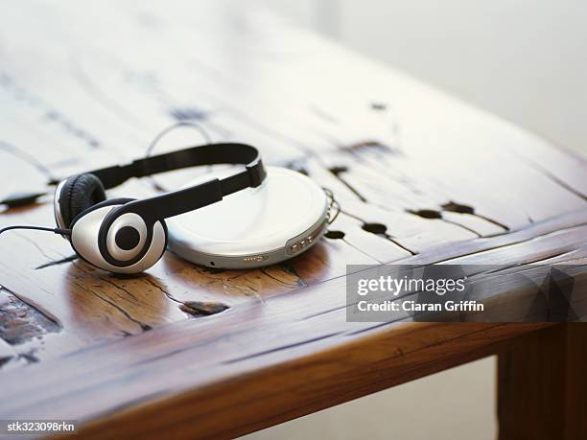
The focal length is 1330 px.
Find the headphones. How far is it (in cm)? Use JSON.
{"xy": [142, 218], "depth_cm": 103.0}
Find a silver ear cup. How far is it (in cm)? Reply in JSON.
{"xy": [116, 248], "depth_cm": 102.5}
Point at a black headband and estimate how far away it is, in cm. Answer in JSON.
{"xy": [195, 191], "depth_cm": 105.4}
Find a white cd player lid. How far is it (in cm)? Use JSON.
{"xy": [253, 217], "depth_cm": 108.7}
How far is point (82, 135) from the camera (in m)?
1.36
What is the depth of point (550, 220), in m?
1.13
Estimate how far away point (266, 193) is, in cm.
112.5
